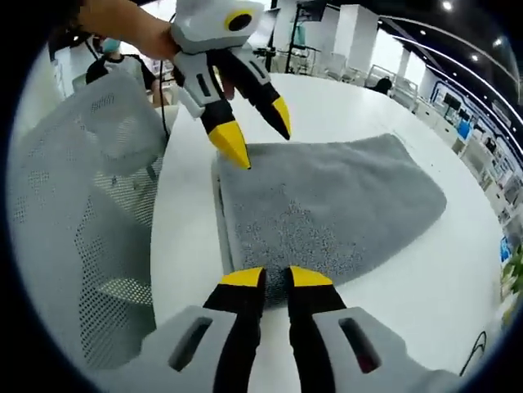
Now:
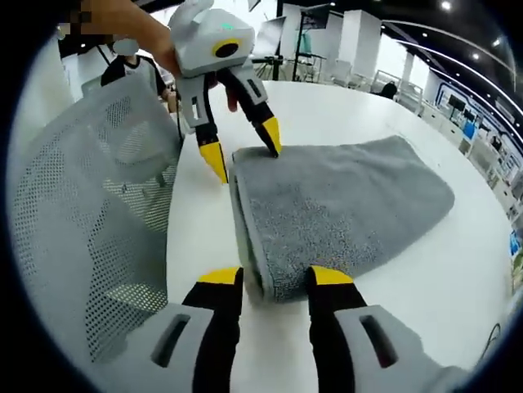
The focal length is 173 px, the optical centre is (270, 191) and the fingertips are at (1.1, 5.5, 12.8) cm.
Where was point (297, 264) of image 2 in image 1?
[277, 272]
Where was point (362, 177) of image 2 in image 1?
[350, 178]
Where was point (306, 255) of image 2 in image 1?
[286, 262]
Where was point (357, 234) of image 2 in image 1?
[341, 242]
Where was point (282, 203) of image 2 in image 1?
[265, 206]
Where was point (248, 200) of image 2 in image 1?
[230, 202]
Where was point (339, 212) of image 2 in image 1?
[324, 217]
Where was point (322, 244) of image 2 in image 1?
[304, 251]
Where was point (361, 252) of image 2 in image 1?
[344, 261]
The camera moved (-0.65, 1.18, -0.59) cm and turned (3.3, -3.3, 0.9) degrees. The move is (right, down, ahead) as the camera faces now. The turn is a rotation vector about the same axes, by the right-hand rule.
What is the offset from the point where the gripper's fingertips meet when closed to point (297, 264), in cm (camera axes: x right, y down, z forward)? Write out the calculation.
Same point in image 1: (277, 272)
Lens distortion: small
Corrected for the turn = (277, 272) rotated by (-3.3, 3.3, -0.9) degrees = (289, 285)
Shift in y = 285 - 264 = 21 px
Pixels from centre = 285 - 191 = 94 px
Depth = (focal length * move down - pixels from centre * move ahead) / shift = (173 * 1.18 - 94 * (-0.59)) / 21 = (204.14 - (-55.46)) / 21 = 259.6 / 21 = 12.4 cm
Right of the camera ~ 2.1 cm
Down from the camera ~ 5.6 cm
Offset = (right, down, depth) - fingertips = (2.1, 5.6, 12.4) - (1.1, 5.5, 12.8) = (1.0, 0.1, -0.4) cm
Between the fingers? yes
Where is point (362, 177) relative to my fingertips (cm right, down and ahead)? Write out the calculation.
Same point in image 1: (350, 178)
Lens distortion: small
Corrected for the turn = (350, 178) rotated by (-3.3, 3.3, -0.9) degrees = (362, 186)
Shift in y = 186 - 177 = 9 px, too small to triangulate
Estimated depth ~ 21.2 cm
Right of the camera ~ 12.6 cm
Down from the camera ~ -1.9 cm
Offset = (right, down, depth) - fingertips = (12.6, -1.9, 21.2) - (1.1, 5.5, 12.8) = (11.5, -7.4, 8.4) cm
Between the fingers? no
